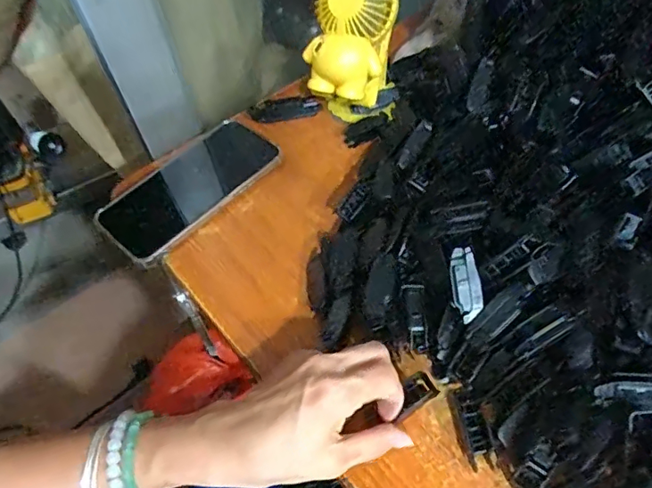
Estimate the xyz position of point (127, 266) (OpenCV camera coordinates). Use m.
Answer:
(-0.477, 0.055, 1.197)

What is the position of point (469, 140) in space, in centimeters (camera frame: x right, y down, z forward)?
(11.4, -8.3, 39.7)

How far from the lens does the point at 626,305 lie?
300mm

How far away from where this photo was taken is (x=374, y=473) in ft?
1.015

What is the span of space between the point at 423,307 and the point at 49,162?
3.528ft

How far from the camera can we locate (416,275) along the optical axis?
35.6 cm

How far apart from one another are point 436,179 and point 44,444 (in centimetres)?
32.9

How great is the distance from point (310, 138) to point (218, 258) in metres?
0.162

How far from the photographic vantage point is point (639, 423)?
279 mm

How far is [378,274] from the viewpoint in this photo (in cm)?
36.5

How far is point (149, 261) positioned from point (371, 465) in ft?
0.769

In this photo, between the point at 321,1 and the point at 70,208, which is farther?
the point at 70,208

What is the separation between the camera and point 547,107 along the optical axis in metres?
0.388

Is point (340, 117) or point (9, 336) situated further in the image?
point (9, 336)

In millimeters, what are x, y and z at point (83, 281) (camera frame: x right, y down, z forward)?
(-587, 92, 1201)

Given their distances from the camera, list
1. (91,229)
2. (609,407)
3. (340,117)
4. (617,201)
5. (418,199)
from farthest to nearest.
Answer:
(91,229) → (340,117) → (418,199) → (617,201) → (609,407)

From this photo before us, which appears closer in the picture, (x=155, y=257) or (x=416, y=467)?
(x=416, y=467)

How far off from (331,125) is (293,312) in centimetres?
21.9

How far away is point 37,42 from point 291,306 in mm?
477

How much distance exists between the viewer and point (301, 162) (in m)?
0.481

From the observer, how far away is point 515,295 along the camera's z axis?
317 mm

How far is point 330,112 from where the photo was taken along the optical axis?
0.519 m

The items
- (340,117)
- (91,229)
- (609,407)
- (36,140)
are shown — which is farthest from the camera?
(91,229)
